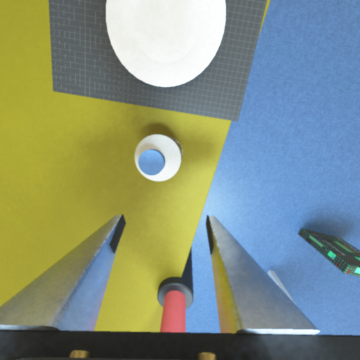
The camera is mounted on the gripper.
> In terms of distance from the camera, does the spot at (x=306, y=242) exceed the plate located at (x=165, y=37)? True or false?
true
> Is the spot at (x=354, y=155) nearer to the camera than the bottle located at (x=155, y=159), or the other way round?
the bottle located at (x=155, y=159)
> Kindly provide the distance between the plate located at (x=165, y=37) and the bottle located at (x=155, y=159).
22.7 cm
> Give me the range from the camera to the spot at (x=137, y=270).
38.4 cm
> How far is it from the spot at (x=341, y=17) over to the spot at (x=60, y=252)?
159.7 cm
> Verify: the spot at (x=341, y=17) has smaller depth from the camera than the spot at (x=83, y=234). True or false?
false
> Depth estimate for the spot at (x=346, y=97), please.
90.1 cm
